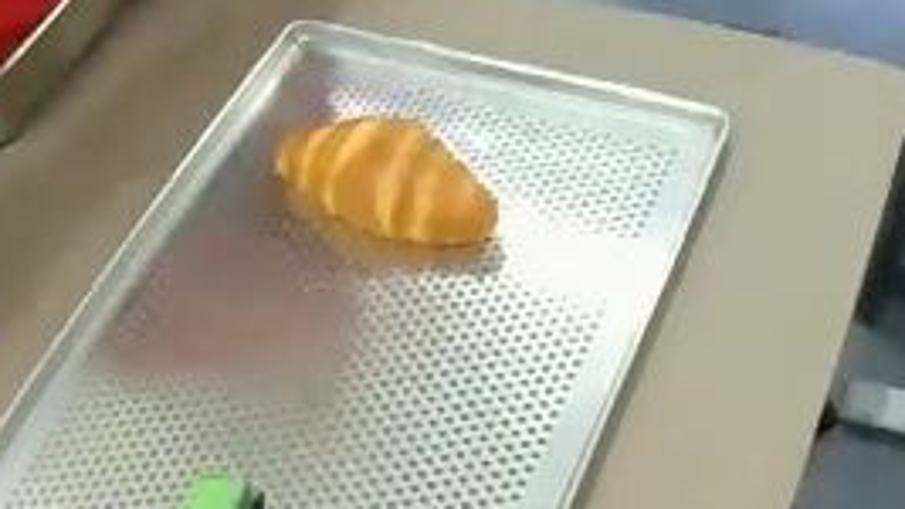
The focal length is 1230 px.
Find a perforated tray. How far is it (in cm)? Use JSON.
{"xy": [337, 466], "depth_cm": 59.0}
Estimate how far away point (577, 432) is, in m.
0.595
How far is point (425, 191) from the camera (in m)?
0.660
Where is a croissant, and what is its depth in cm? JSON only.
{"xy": [384, 181], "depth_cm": 66.1}
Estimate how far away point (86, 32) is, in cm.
80.0
